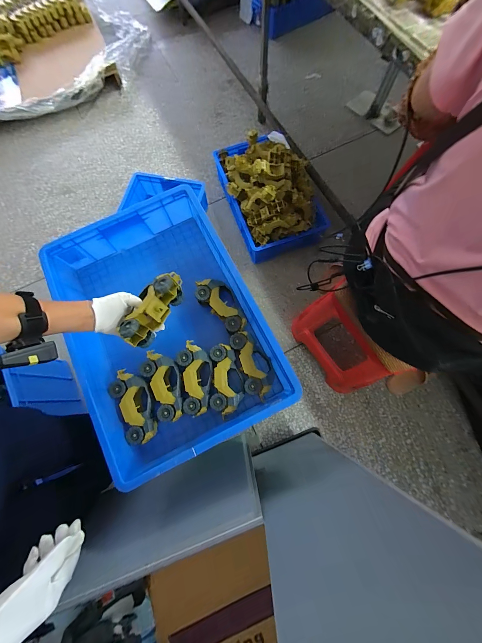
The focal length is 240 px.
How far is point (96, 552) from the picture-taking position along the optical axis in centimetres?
47.7

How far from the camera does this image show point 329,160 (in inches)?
54.03

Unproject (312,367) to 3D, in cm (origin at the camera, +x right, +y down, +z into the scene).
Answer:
(31.0, 20.3, 106.8)

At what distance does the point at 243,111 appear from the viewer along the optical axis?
1466mm

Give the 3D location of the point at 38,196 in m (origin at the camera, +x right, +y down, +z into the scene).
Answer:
(-1.109, -0.687, 1.341)

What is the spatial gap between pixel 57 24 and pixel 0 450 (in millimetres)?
2617

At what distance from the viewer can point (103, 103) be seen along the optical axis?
4.955 feet

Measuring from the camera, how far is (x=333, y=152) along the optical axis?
1381 mm

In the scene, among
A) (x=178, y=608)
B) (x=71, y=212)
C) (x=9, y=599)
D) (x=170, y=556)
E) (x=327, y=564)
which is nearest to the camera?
(x=9, y=599)

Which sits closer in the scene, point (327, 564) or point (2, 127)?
point (327, 564)

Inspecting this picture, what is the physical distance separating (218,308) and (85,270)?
1.310 feet

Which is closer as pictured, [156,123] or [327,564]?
[327,564]

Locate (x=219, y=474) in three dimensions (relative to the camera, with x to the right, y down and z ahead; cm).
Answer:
(-5.3, 38.0, 60.8)

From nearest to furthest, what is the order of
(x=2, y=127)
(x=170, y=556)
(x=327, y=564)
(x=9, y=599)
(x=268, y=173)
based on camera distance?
(x=9, y=599)
(x=327, y=564)
(x=170, y=556)
(x=268, y=173)
(x=2, y=127)

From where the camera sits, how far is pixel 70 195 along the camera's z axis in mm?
1342

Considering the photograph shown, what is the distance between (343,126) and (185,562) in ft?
6.732

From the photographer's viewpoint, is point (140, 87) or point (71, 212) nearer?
point (71, 212)

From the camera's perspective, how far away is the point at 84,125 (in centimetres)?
148.7

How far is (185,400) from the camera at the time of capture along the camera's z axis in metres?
0.556

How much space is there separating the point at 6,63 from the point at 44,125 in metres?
0.505

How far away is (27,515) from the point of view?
1.646 ft

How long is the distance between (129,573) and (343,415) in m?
0.849

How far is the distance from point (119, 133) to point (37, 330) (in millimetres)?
1601
